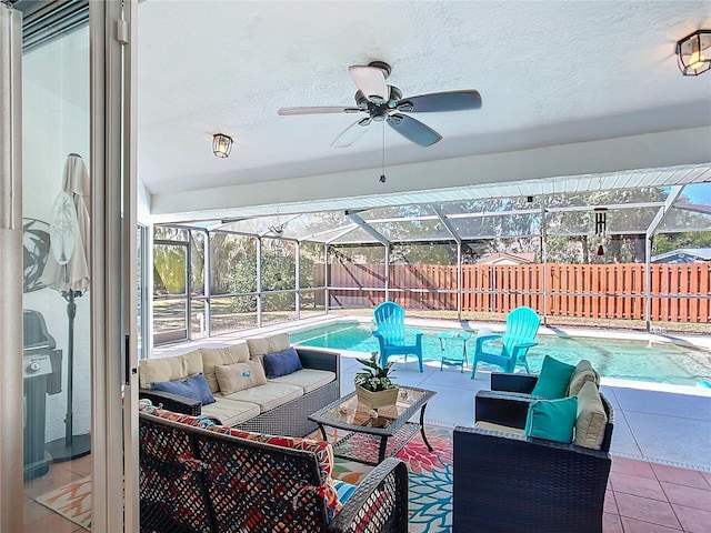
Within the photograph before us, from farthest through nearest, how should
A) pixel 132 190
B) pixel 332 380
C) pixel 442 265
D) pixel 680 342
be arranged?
pixel 442 265
pixel 680 342
pixel 332 380
pixel 132 190

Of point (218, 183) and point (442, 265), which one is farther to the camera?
point (442, 265)

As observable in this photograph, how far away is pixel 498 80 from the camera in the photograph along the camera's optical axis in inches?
125

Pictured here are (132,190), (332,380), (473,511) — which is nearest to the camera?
(132,190)

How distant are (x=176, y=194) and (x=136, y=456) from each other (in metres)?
5.40

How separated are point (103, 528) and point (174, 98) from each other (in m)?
3.38

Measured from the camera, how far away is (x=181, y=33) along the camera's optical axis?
2.79m

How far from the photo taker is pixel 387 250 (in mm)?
11242

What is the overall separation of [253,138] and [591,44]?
312cm

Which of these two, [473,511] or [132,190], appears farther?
[473,511]

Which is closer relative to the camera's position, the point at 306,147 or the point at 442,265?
the point at 306,147

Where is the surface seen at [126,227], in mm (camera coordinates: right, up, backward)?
(-737, 127, -1356)

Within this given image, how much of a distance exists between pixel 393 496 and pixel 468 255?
876cm

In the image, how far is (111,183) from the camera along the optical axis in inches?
53.3

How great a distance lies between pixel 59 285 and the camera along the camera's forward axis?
1.43 meters

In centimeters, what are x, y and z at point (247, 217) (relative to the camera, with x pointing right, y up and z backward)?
(-180, 82, -703)

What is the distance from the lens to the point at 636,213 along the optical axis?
750cm

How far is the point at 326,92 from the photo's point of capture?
345 centimetres

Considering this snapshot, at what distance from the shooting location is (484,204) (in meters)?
7.56

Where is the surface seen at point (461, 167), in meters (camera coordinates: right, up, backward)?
(1.11, 1.04, -4.40)

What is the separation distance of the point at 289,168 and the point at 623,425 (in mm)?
4428

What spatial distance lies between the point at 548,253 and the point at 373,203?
230 inches

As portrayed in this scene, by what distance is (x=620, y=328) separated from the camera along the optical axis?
29.8 feet
